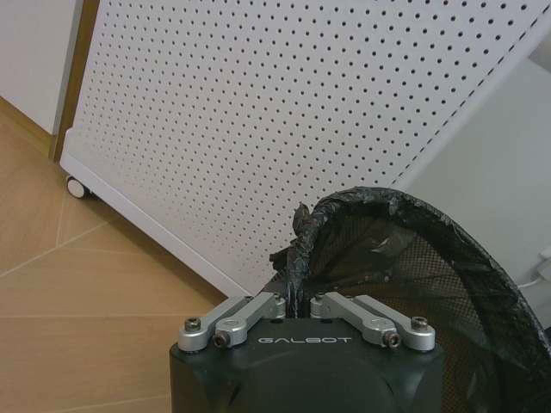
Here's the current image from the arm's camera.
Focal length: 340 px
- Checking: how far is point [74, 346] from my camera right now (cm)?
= 50.0
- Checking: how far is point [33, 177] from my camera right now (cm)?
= 68.2
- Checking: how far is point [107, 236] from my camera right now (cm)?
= 67.4
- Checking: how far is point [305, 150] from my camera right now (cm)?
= 47.9
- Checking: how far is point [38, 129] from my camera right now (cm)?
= 75.0
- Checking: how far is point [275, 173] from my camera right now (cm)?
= 51.0
